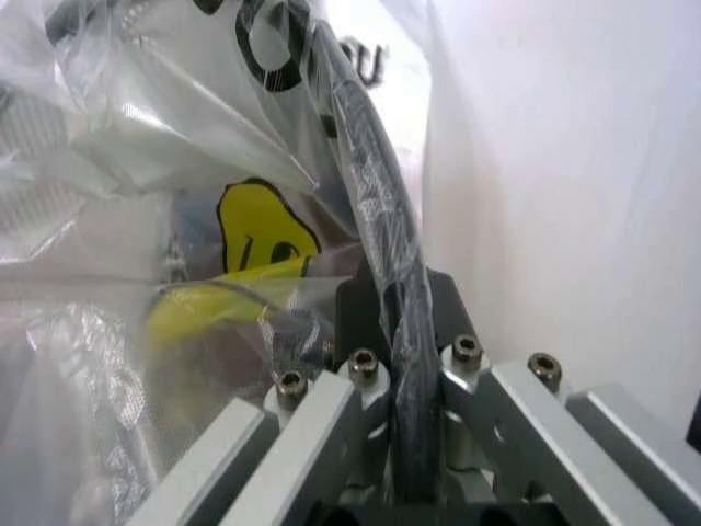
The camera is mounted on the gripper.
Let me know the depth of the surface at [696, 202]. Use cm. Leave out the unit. 37
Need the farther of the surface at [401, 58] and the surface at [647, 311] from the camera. surface at [647, 311]
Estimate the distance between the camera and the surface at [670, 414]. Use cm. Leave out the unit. 41
